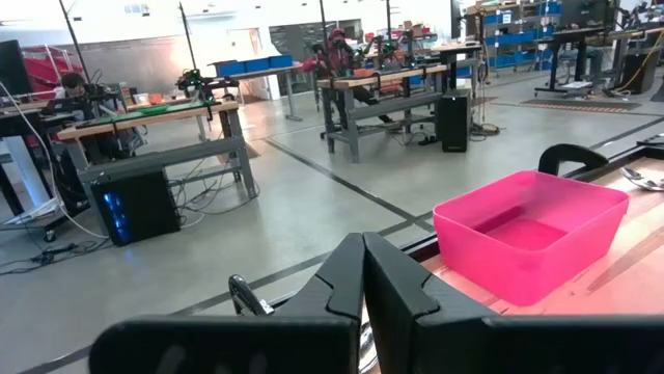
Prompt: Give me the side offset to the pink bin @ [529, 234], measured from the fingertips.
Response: The lateral offset of the pink bin @ [529, 234] from the gripper fingertips is 23.9 cm right.

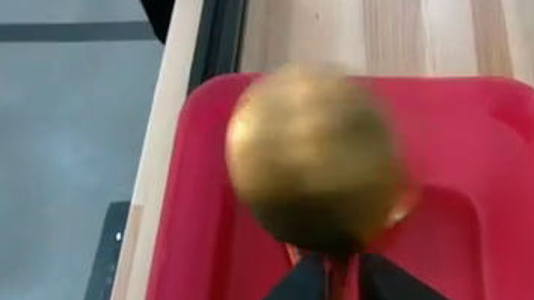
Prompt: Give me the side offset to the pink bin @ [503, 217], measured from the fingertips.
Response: The lateral offset of the pink bin @ [503, 217] from the gripper fingertips is 6.7 cm right.

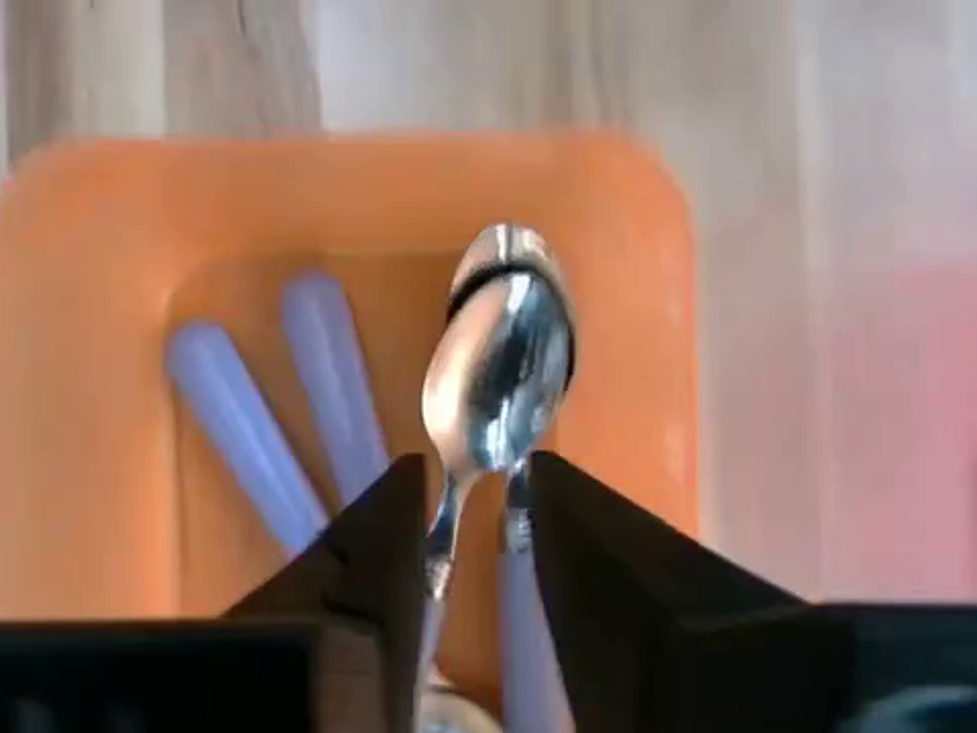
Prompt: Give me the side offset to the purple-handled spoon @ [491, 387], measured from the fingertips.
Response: The lateral offset of the purple-handled spoon @ [491, 387] from the gripper fingertips is 0.4 cm right.

